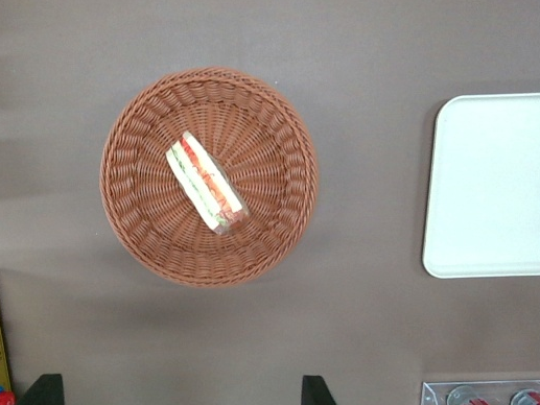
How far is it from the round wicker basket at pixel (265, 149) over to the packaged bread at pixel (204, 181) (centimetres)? About 12.4 centimeters
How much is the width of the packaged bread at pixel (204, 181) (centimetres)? About 5.5 centimeters
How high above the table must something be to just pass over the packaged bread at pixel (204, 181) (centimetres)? About 12.8 centimeters
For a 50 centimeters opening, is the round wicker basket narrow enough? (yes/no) Yes
